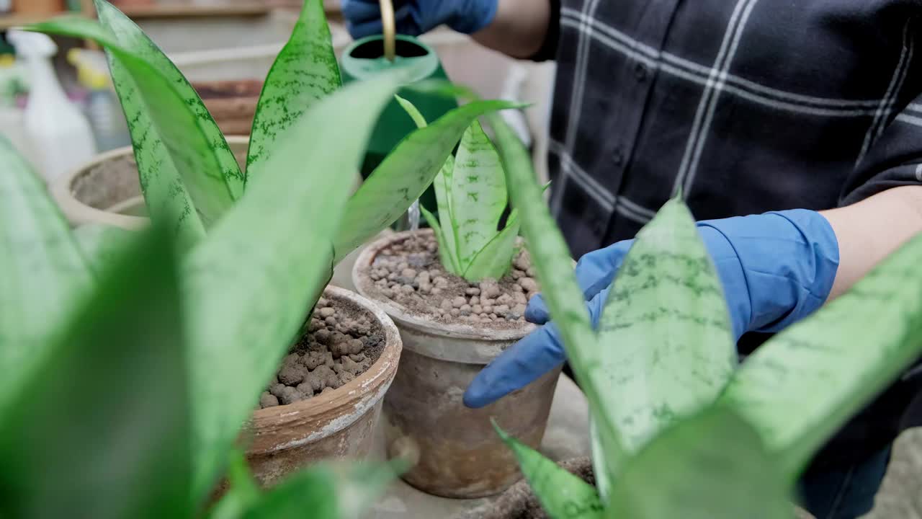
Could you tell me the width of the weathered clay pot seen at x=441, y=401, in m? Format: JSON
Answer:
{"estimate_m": 0.154}
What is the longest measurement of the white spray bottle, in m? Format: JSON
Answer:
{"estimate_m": 0.207}
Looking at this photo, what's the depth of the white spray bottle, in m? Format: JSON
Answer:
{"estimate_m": 1.160}
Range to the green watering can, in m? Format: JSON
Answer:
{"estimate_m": 0.820}
